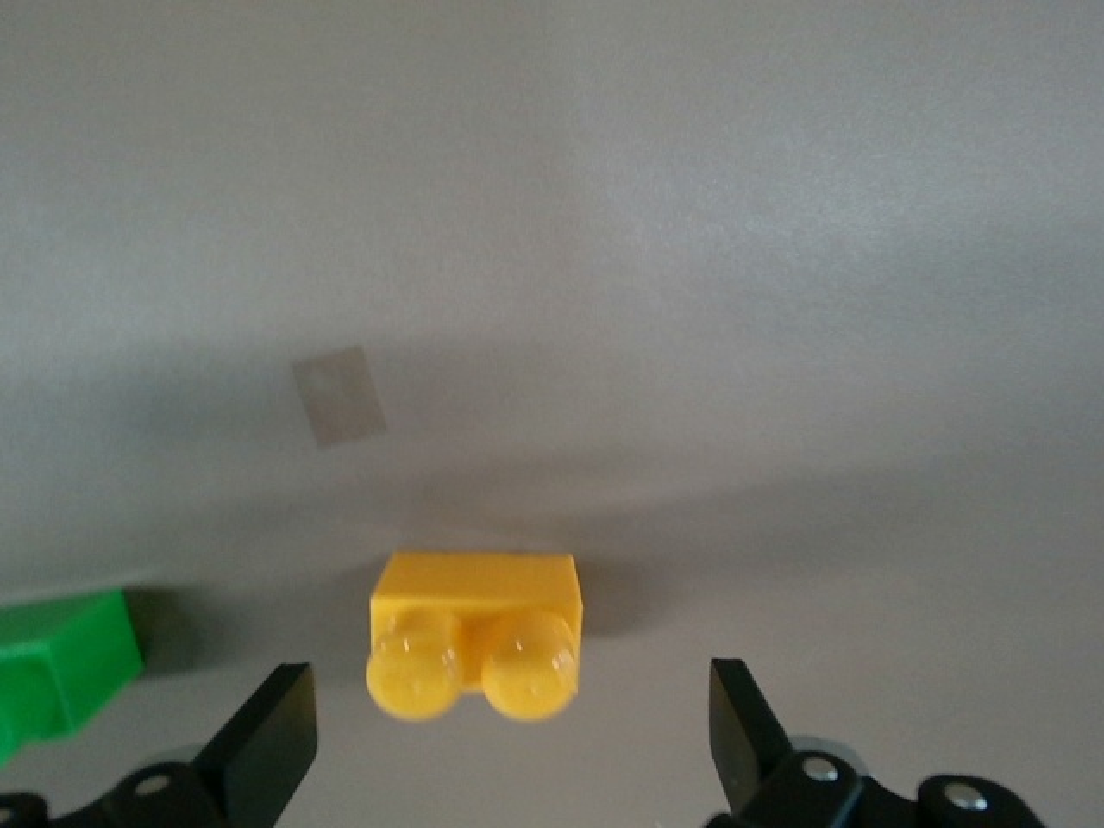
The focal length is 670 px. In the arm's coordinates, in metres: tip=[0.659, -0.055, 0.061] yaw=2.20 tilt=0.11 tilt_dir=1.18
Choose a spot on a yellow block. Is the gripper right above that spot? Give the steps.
Yellow block: pixel (473, 630)
Where the gripper would land: (515, 603)
Offset right in the picture ≈ -0.013 m
Offset up in the picture ≈ -0.008 m
Picture right, in the arm's axes = (cos(yaw), sin(yaw)) = (cos(2.20), sin(2.20)) = (-0.589, 0.808)
Picture up, in the arm's axes = (-sin(yaw), cos(yaw)) = (-0.808, -0.589)
Move = offset right * picture right + offset up * picture up = -0.013 * (-0.589, 0.808) + (-0.008) * (-0.808, -0.589) = (0.014, -0.006) m
New position = tip + move = (0.659, -0.055) + (0.014, -0.006) = (0.673, -0.061) m
Distance to move = sqrt(0.014^2 + (-0.006)^2) = 0.015 m
Lined up (within 0.02 m)? 0.015 < 0.02, so yes
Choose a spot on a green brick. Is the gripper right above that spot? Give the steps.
Green brick: pixel (62, 664)
Where the gripper would land: (515, 603)
Offset right in the picture ≈ -0.134 m
Offset up in the picture ≈ -0.013 m
Picture right, in the arm's axes = (cos(yaw), sin(yaw)) = (cos(2.20), sin(2.20)) = (-0.589, 0.808)
Picture up, in the arm's axes = (-sin(yaw), cos(yaw)) = (-0.808, -0.589)
Move = offset right * picture right + offset up * picture up = -0.134 * (-0.589, 0.808) + (-0.013) * (-0.808, -0.589) = (0.089, -0.101) m
New position = tip + move = (0.659, -0.055) + (0.089, -0.101) = (0.748, -0.156) m
Distance to move = sqrt(0.089^2 + (-0.101)^2) = 0.135 m
Lined up (within 0.02 m)? 0.135 >= 0.02, so no
